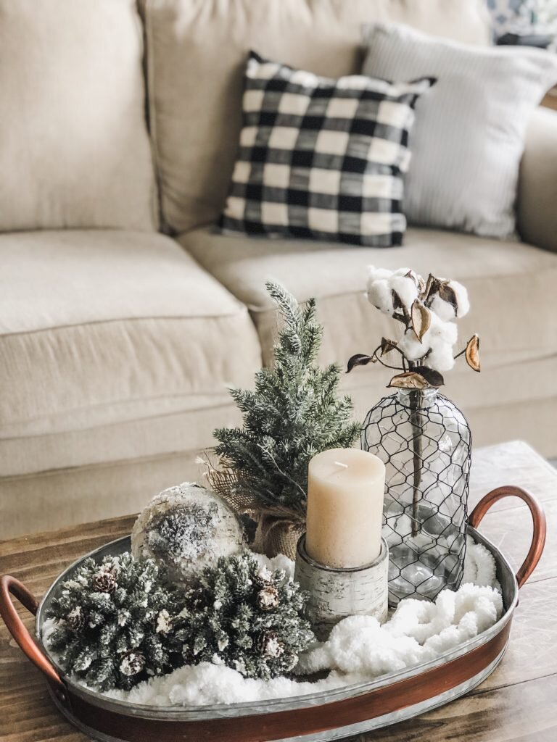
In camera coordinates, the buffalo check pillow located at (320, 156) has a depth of 2.38m.
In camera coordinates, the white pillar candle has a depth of 1.25m.
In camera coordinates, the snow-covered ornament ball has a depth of 1.32m.
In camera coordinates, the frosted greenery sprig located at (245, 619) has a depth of 1.23m.
